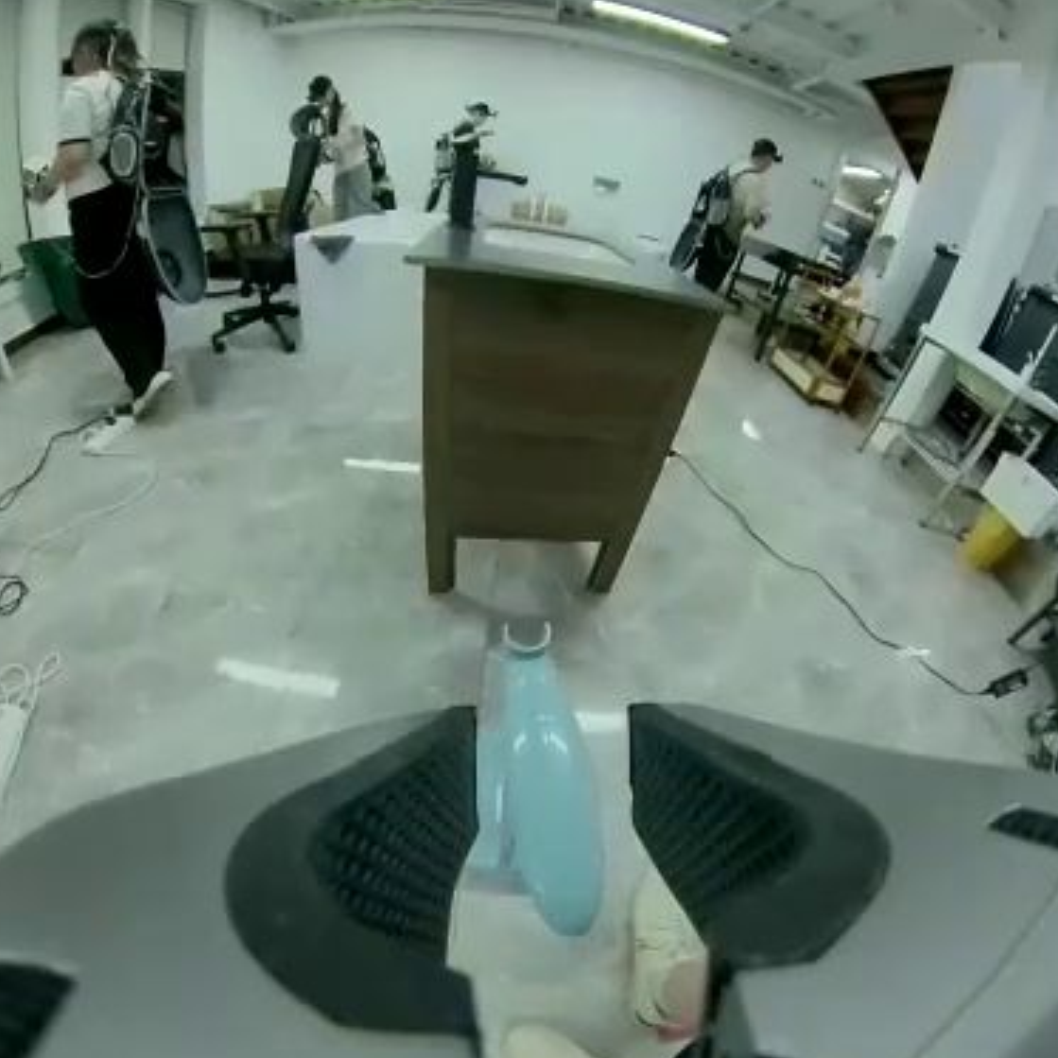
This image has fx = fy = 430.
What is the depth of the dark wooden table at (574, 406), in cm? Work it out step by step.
Actual span ≈ 46.0 cm
Opposite edges: (421, 404), (685, 409)
Span in the image = √((685 - 421)² + (409 - 404)²) = 264 px
Distance from the camera = focal length · actual span / span in the image = 430 · 46.0 / 264 = 74.9 cm
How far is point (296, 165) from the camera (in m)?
1.42
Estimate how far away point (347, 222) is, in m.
1.80
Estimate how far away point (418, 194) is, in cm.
395.5
